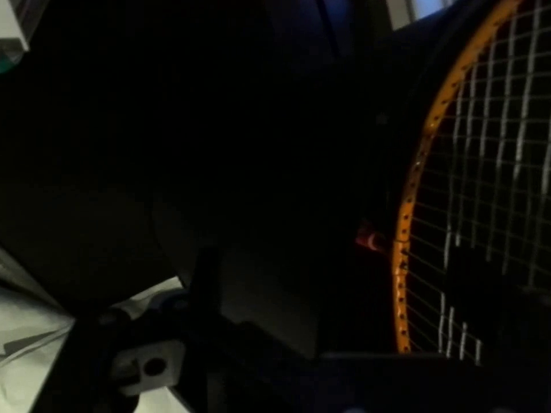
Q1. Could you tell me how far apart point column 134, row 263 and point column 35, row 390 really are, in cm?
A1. 12.0 centimetres

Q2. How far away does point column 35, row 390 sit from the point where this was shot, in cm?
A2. 29.6 centimetres

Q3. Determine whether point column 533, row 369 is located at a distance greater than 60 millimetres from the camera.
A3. yes

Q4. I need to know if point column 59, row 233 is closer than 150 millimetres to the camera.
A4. no

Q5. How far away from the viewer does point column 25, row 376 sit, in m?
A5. 0.293 metres

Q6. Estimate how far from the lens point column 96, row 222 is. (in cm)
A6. 34.2 centimetres

